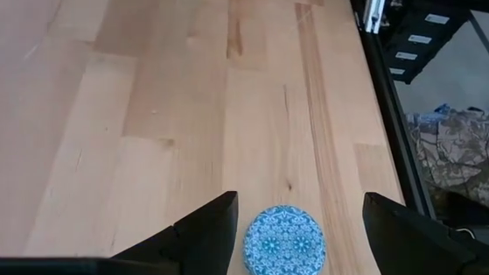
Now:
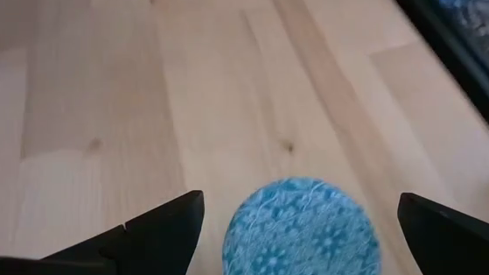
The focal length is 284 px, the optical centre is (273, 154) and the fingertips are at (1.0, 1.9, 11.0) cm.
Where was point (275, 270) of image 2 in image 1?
[272, 249]
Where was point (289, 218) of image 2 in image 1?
[285, 227]
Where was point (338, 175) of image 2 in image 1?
[314, 212]
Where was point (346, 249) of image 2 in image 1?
[309, 250]
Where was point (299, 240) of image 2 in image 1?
[287, 239]
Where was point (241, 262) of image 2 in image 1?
[256, 240]
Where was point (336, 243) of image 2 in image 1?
[305, 246]
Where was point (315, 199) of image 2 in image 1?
[301, 221]
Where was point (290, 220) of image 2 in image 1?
[285, 228]
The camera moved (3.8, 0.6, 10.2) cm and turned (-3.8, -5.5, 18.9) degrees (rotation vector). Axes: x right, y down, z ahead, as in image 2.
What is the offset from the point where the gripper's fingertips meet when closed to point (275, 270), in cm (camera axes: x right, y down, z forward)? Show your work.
Match in image 1: (272, 249)
Lens distortion: small
Without the rotation = (272, 249) rotated by (3.8, 5.5, -18.9) degrees = (326, 220)
Parallax in x = 326 - 275 = 51 px
Pixels from centre = 326 - 273 = 53 px
Depth = (focal length * move right - pixels from centre * move ahead) / parallax = (284 * 3.8 - 53 * 10.2) / 51 = (1079.2 - 540.6) / 51 = 538.6 / 51 = 10.6 cm
Right of the camera = (x - centre x) * depth / focal length = (275 - 273) * 10.6 / 284 = 0.1 cm
Down from the camera = (y - centre y) * depth / focal length = (270 - 154) * 10.6 / 284 = 4.3 cm
Offset = (right, down, depth) - fingertips = (0.1, 4.3, 10.6) - (1.0, 1.9, 11.0) = (-0.9, 2.4, -0.4) cm
Would closing now pinch that exact spot? no
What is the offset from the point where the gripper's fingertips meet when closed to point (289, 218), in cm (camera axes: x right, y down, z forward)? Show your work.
Match in image 1: (285, 227)
Lens distortion: small
Without the rotation = (285, 227) rotated by (3.8, 5.5, -18.9) degrees = (332, 196)
Parallax in x = 332 - 289 = 43 px
Pixels from centre = 332 - 273 = 59 px
Depth = (focal length * move right - pixels from centre * move ahead) / parallax = (284 * 3.8 - 59 * 10.2) / 43 = (1079.2 - 601.8) / 43 = 477.4 / 43 = 11.1 cm
Right of the camera = (x - centre x) * depth / focal length = (289 - 273) * 11.1 / 284 = 0.6 cm
Down from the camera = (y - centre y) * depth / focal length = (218 - 154) * 11.1 / 284 = 2.5 cm
Offset = (right, down, depth) - fingertips = (0.6, 2.5, 11.1) - (1.0, 1.9, 11.0) = (-0.4, 0.6, 0.1) cm
Would closing now pinch that exact spot? yes
